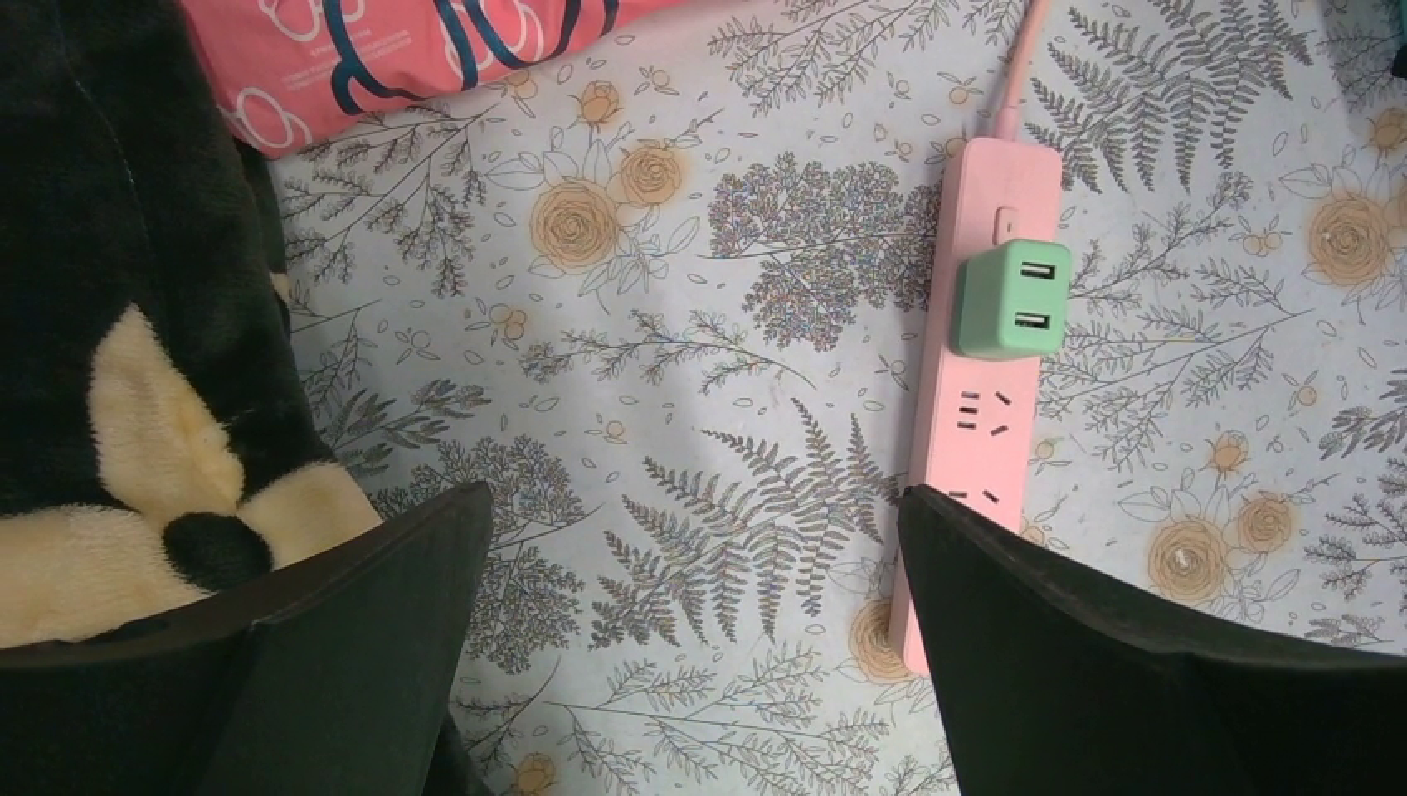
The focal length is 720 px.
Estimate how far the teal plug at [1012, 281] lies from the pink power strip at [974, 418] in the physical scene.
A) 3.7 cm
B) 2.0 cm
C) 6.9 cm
C)
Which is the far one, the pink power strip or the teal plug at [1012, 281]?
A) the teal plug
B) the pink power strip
B)
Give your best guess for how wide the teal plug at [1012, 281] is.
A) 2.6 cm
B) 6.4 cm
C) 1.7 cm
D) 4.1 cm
D)
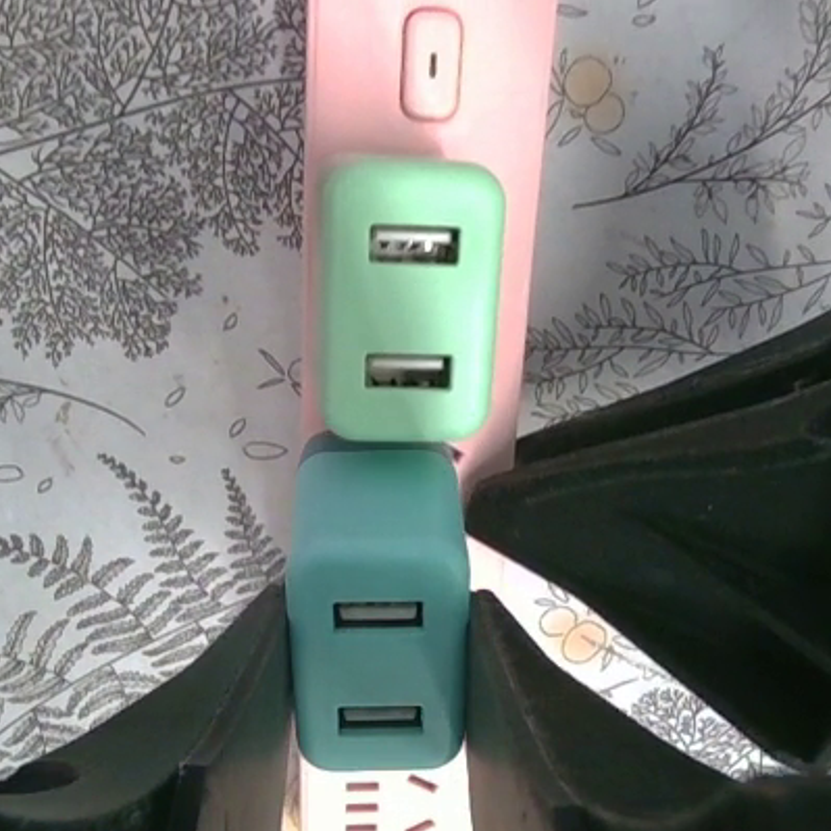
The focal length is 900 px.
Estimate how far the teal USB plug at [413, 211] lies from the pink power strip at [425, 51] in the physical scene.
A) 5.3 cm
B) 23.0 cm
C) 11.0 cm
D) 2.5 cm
A)
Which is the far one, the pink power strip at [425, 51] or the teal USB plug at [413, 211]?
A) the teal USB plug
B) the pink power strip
B)
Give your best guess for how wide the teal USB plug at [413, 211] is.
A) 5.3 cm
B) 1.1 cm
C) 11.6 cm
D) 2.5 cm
D)
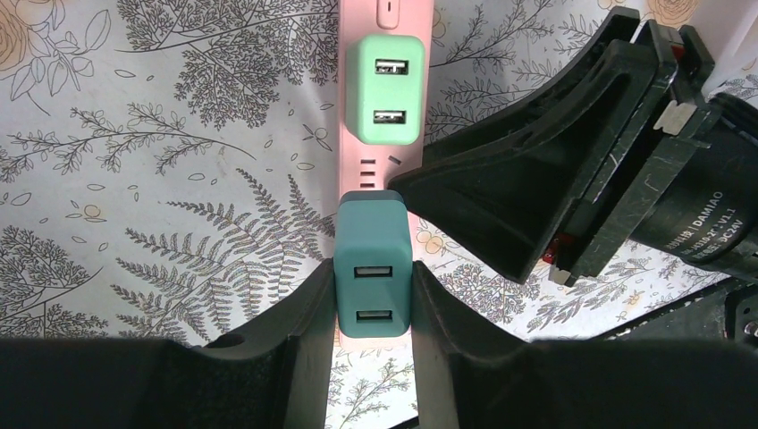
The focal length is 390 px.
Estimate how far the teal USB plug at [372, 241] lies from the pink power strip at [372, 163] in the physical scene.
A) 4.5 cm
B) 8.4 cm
B)
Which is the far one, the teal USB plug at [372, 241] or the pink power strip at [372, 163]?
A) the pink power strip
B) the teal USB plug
A)
